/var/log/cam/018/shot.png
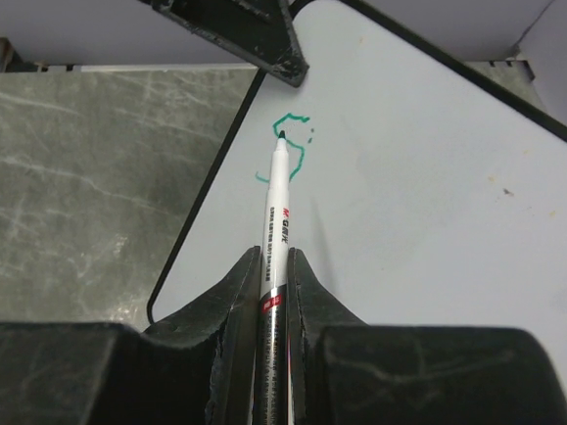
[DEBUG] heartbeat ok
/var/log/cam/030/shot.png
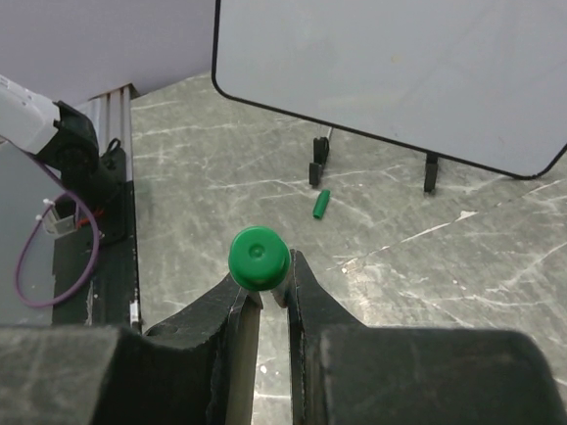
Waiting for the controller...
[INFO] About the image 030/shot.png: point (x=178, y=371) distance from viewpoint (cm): 4.8
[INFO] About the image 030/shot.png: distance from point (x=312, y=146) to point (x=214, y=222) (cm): 18.6
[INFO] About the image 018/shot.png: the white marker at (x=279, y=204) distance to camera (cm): 15.1
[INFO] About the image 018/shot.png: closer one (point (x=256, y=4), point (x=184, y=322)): point (x=184, y=322)
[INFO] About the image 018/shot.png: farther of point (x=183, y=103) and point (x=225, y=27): point (x=183, y=103)
